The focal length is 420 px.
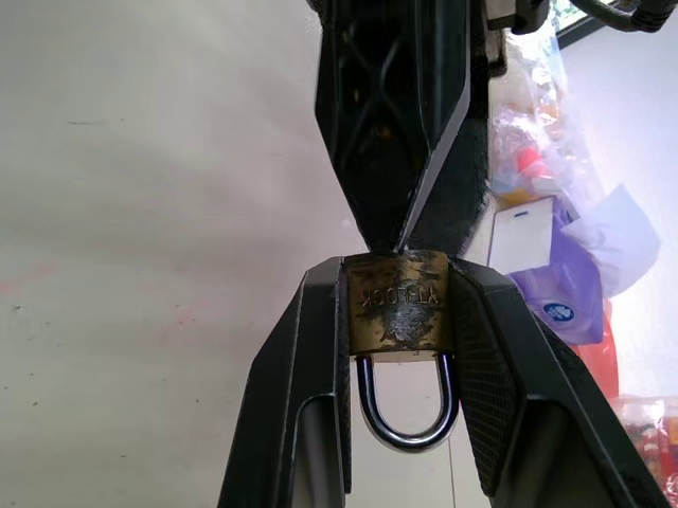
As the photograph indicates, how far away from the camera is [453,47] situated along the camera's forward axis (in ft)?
0.251

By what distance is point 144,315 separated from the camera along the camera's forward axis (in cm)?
14.9

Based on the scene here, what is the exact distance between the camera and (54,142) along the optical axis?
14.1cm

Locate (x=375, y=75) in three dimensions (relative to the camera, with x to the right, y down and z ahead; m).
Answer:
(0.008, -0.034, 0.079)

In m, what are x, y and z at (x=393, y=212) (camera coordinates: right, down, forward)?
(0.013, -0.009, 0.092)

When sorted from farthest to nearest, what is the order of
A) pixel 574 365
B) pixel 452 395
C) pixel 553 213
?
pixel 553 213 → pixel 452 395 → pixel 574 365

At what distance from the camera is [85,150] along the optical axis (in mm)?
148

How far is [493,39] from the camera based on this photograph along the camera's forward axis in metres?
0.121

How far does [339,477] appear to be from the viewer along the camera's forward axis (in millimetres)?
65

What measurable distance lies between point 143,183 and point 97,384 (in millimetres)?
75

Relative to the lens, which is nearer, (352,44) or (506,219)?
(352,44)

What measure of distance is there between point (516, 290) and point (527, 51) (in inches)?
19.53

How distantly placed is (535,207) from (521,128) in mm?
86

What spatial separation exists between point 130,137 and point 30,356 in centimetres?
8.7

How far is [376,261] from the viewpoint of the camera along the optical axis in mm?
92

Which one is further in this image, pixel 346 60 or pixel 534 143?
pixel 534 143

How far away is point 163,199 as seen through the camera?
166 millimetres

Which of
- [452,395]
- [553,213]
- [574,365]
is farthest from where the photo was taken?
[553,213]

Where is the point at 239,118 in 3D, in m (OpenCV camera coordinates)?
(-0.047, -0.068, 0.208)

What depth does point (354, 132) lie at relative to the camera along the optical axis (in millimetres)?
85

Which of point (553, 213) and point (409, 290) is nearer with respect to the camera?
point (409, 290)

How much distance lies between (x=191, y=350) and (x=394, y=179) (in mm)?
111

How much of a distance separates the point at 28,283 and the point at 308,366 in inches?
4.32
